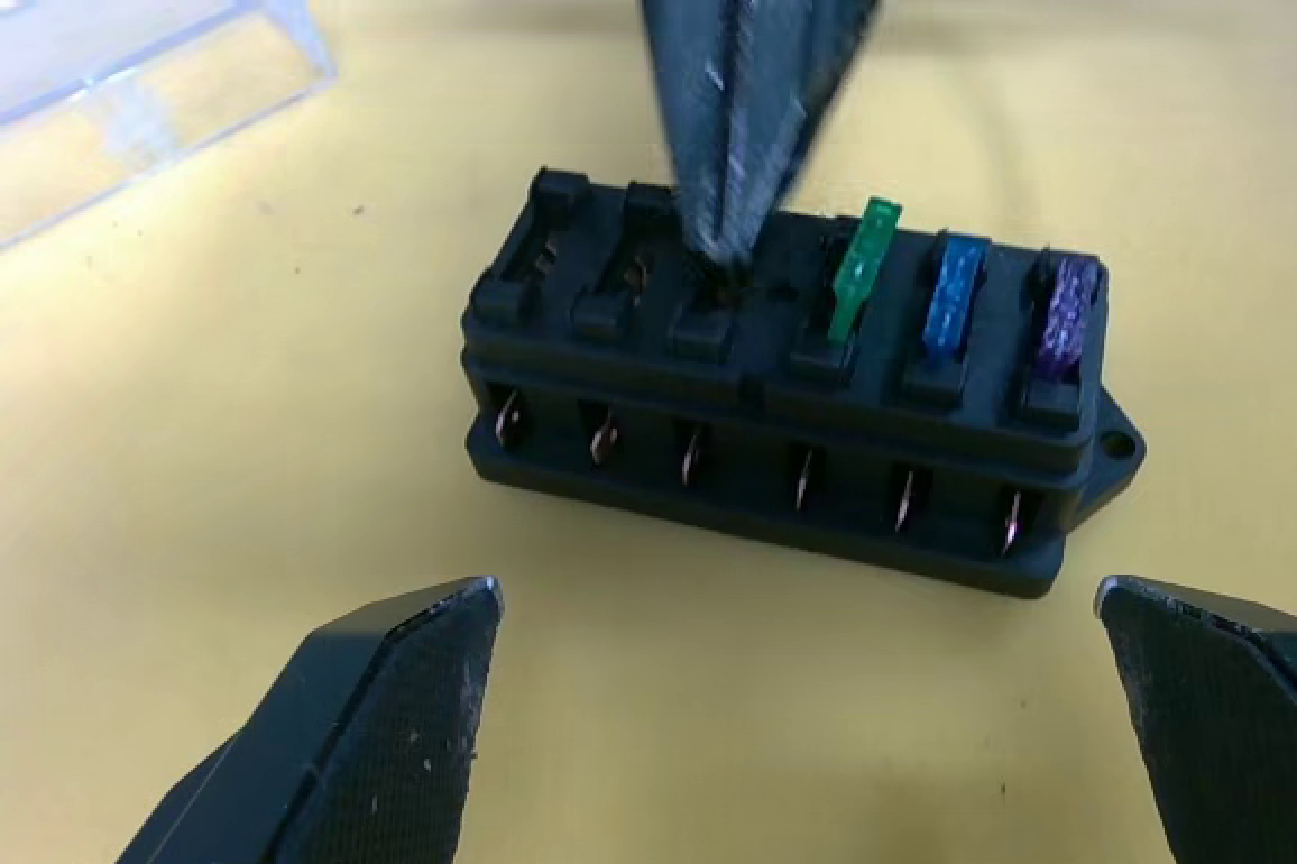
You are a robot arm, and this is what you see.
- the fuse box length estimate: 11.1 centimeters
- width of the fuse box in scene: 5.3 centimeters
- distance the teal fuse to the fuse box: 2.3 centimeters
